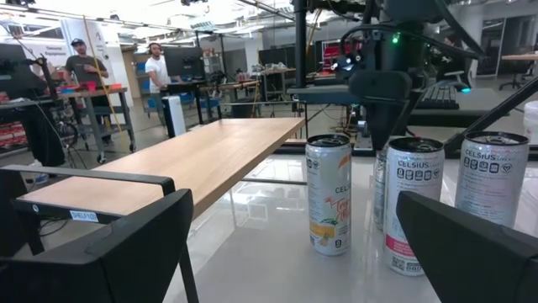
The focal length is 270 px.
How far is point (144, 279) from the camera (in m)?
0.07
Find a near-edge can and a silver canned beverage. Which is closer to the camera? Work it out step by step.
Near-edge can: at (415, 154), depth ≈ 27.5 cm
Silver canned beverage: at (328, 146), depth ≈ 32.4 cm
Compare the depths: 27.5 < 32.4
Closer: near-edge can
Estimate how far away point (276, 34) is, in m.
4.33
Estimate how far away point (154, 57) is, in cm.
381.1
